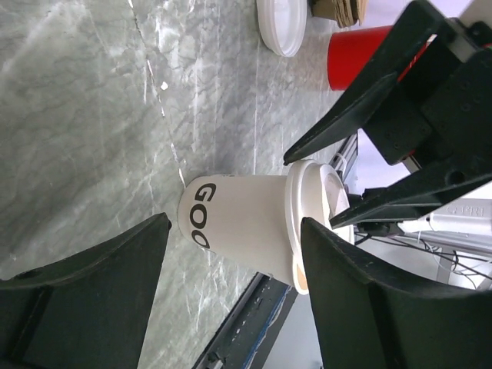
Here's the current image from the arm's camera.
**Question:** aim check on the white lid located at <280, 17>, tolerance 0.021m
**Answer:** Nope.

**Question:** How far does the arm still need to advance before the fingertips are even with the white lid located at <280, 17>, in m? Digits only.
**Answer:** 0.288

